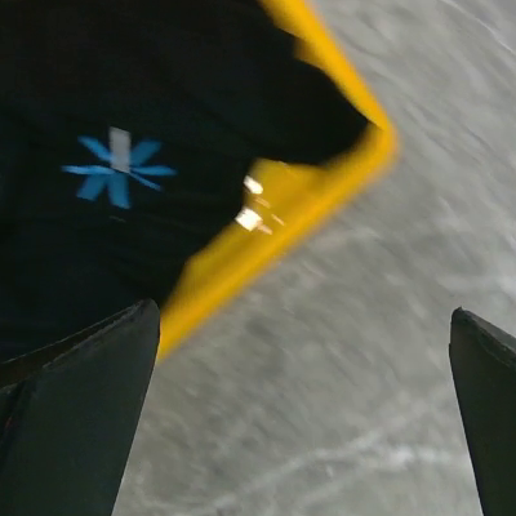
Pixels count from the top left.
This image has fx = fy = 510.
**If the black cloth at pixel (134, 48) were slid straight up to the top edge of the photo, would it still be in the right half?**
No.

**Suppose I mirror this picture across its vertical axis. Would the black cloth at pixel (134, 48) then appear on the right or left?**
Right.

